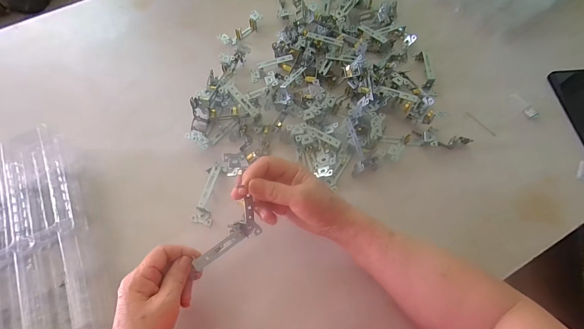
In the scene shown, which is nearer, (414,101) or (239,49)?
(414,101)

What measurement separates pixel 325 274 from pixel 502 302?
0.204m

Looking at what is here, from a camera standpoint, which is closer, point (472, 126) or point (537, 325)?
point (537, 325)

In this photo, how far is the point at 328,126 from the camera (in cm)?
46.7

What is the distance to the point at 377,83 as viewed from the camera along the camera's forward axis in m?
0.495

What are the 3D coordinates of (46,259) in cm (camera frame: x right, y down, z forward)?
(-31.6, 12.2, 35.9)

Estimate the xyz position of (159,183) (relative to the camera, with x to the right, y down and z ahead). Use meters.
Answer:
(-0.216, 0.031, 0.454)

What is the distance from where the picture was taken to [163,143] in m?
0.483

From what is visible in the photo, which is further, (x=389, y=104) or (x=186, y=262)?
(x=389, y=104)

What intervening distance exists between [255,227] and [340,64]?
0.351 meters

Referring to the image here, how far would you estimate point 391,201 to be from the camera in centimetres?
44.2

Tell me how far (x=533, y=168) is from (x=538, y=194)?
44 millimetres

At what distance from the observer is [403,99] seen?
1.602ft

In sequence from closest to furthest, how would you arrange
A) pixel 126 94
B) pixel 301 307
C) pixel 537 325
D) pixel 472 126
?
pixel 537 325, pixel 301 307, pixel 472 126, pixel 126 94

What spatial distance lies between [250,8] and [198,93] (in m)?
0.248

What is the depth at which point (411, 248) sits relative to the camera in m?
0.335

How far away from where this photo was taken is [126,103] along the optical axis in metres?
0.522

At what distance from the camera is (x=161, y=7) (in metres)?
0.634

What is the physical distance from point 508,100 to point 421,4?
0.865 feet

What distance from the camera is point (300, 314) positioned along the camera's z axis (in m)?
0.385

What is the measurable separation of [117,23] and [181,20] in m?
0.139

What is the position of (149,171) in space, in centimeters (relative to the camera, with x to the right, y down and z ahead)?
(-23.5, 1.2, 46.0)

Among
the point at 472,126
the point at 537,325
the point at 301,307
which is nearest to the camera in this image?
the point at 537,325
